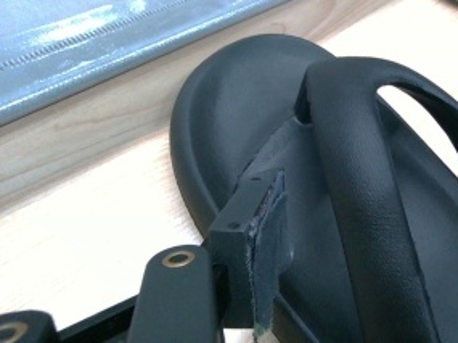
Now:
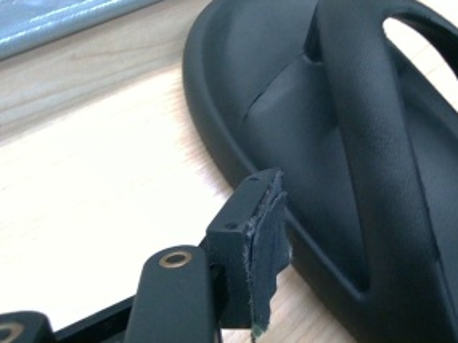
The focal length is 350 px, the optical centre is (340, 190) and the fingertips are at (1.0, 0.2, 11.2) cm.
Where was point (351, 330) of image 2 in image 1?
out of view
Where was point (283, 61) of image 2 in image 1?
[273, 124]
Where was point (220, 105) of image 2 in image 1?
[208, 174]
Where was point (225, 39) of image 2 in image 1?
[214, 103]
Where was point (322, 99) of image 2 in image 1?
[313, 164]
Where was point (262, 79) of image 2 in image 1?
[253, 144]
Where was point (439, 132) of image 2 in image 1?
[433, 194]
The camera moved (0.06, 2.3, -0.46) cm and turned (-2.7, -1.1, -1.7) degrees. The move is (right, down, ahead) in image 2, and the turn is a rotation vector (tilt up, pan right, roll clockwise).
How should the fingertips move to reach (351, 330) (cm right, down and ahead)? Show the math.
Match in image 1: out of view, so can't triangulate
Depth ~ 13.7 cm
Right of the camera = (x - centre x) * depth / focal length = (351 - 340) * 13.7 / 350 = 0.4 cm
Down from the camera = (y - centre y) * depth / focal length = (330 - 190) * 13.7 / 350 = 5.5 cm
Offset = (right, down, depth) - fingertips = (0.4, 5.5, 13.7) - (1.0, 0.2, 11.2) = (-0.6, 5.3, 2.5) cm
Is that point where the fingertips would close? no
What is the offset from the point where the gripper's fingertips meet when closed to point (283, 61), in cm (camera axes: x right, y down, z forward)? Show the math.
Match in image 1: (273, 124)
Lens distortion: small
Corrected for the turn = (273, 124) rotated by (2.7, 1.1, 1.7) degrees = (282, 105)
Disparity in y = 105 - 61 = 44 px
Pixels from centre = 105 - 190 = -85 px
Depth = (focal length * move down - pixels from centre * move ahead) / disparity = (350 * 2.3 - (-85) * (-0.46)) / 44 = (805 - 39.1) / 44 = 765.9 / 44 = 17.4 cm
Right of the camera = (x - centre x) * depth / focal length = (283 - 340) * 17.4 / 350 = -2.8 cm
Down from the camera = (y - centre y) * depth / focal length = (61 - 190) * 17.4 / 350 = -6.4 cm
Offset = (right, down, depth) - fingertips = (-2.8, -6.4, 17.4) - (1.0, 0.2, 11.2) = (-3.8, -6.6, 6.2) cm
Is that point where the fingertips would close? no
